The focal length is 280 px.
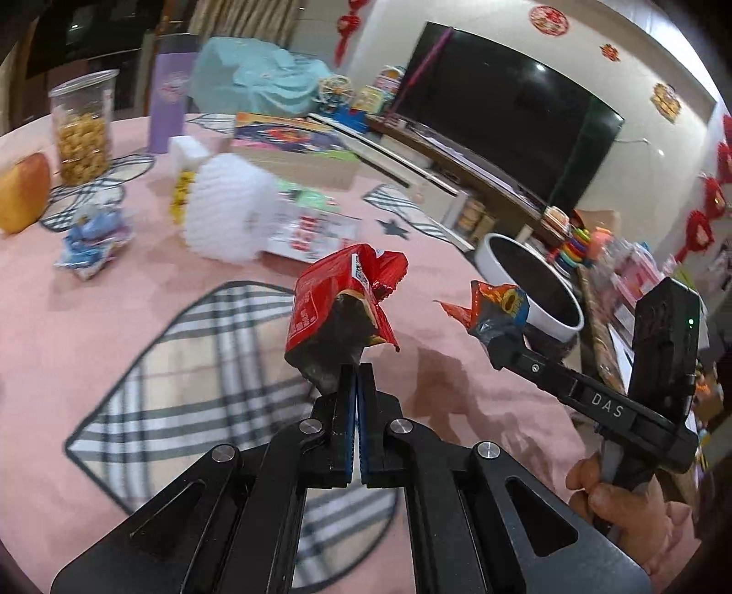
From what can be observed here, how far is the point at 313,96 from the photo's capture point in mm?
1529

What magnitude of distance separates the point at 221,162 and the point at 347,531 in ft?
0.788

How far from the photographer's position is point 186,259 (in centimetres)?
20.0

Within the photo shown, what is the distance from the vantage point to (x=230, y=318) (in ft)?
0.589

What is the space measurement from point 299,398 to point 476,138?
5.195 feet

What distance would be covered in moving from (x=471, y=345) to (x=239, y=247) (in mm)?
212

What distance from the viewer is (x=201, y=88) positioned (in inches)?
54.79

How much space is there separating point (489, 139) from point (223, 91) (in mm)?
1660

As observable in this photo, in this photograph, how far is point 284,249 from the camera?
0.729 feet

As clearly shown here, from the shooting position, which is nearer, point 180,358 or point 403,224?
point 180,358

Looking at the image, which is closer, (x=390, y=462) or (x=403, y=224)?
(x=390, y=462)

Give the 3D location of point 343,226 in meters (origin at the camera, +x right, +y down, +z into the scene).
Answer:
(-0.007, -0.061, 0.226)

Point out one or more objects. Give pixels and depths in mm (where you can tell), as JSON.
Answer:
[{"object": "crumpled red snack wrapper", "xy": [339, 302], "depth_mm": 107}, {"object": "apple", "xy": [23, 192]}, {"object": "purple cup", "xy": [167, 114], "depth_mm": 279}, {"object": "crumpled blue wrapper", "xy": [92, 238]}, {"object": "game box", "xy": [293, 146], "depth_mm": 330}, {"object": "white foam net", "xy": [229, 215]}]

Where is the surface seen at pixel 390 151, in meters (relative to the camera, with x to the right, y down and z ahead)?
(0.214, -0.825, 1.395)

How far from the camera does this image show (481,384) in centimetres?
21.3

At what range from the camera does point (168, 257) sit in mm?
195

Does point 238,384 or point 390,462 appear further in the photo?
point 238,384

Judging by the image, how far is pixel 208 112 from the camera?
144.4 centimetres
